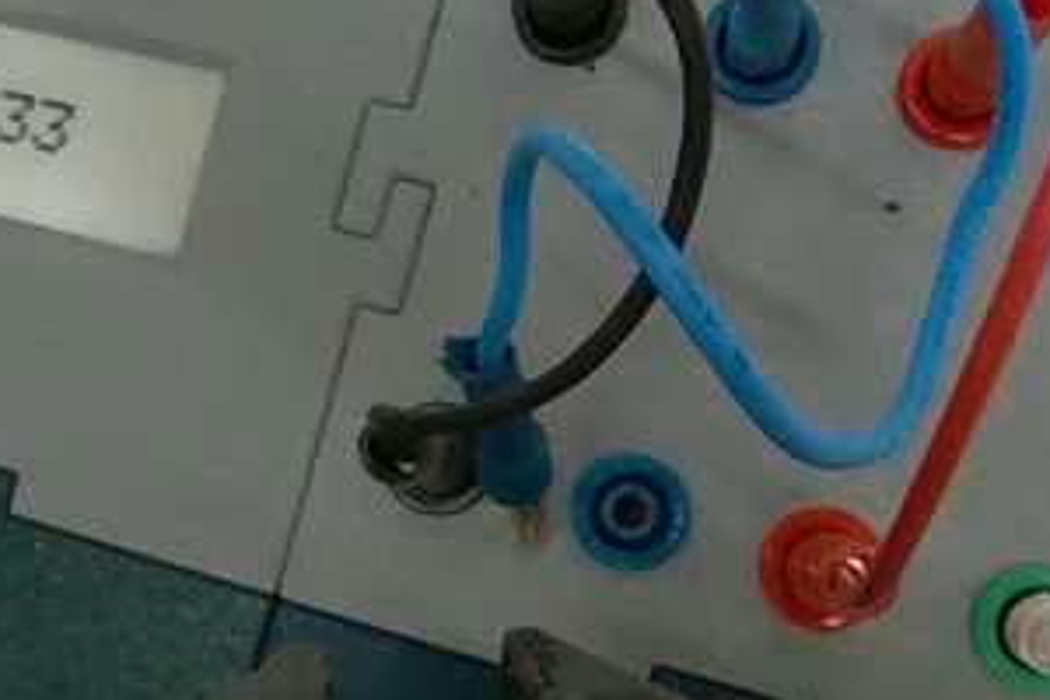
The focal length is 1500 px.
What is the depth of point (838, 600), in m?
0.168
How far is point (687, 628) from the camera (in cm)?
17.6
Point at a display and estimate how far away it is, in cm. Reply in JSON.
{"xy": [36, 120], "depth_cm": 19.9}
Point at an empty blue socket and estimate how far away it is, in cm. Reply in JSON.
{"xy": [635, 512], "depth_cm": 17.6}
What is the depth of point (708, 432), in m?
0.176
